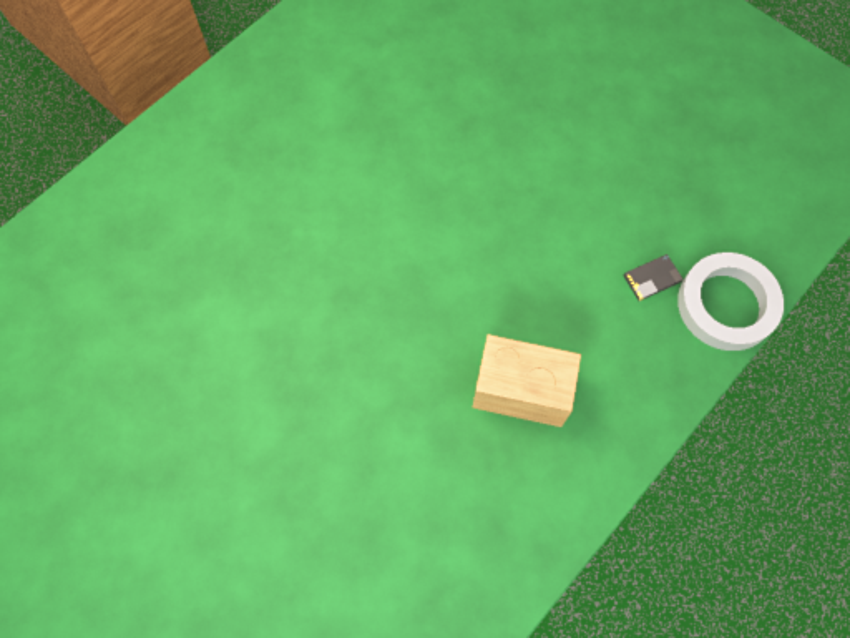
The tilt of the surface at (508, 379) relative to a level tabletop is 2 degrees.
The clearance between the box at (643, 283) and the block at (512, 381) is 0.123 m.
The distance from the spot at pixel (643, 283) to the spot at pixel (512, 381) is 0.222 m.
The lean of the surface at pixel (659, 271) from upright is 90 degrees.
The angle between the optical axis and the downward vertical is 21 degrees.
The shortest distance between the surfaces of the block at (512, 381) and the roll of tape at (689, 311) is 0.150 m.
